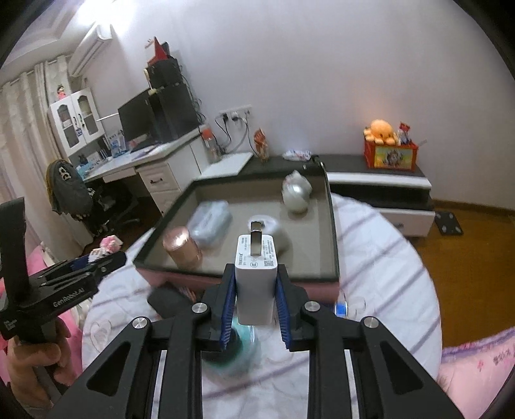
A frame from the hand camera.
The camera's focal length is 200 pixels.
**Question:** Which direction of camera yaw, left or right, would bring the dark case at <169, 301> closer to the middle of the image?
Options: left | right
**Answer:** left

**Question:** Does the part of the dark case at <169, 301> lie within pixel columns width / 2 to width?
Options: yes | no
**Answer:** no

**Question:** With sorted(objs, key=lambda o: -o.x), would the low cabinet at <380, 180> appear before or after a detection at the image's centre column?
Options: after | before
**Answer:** before

